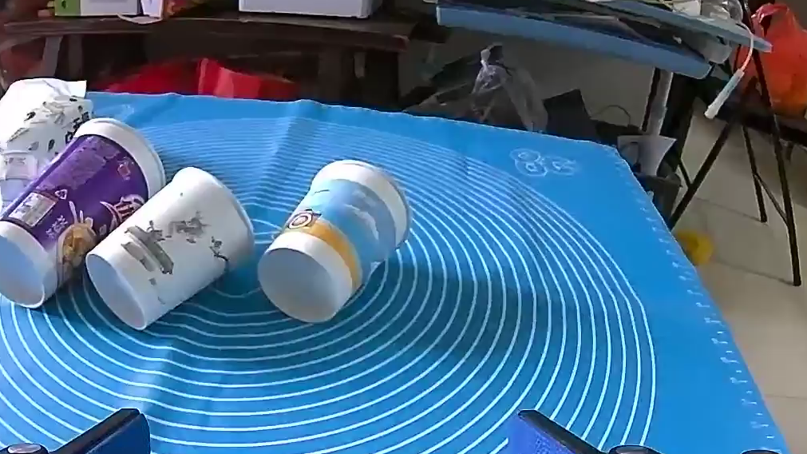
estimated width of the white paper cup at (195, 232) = 0.054 m
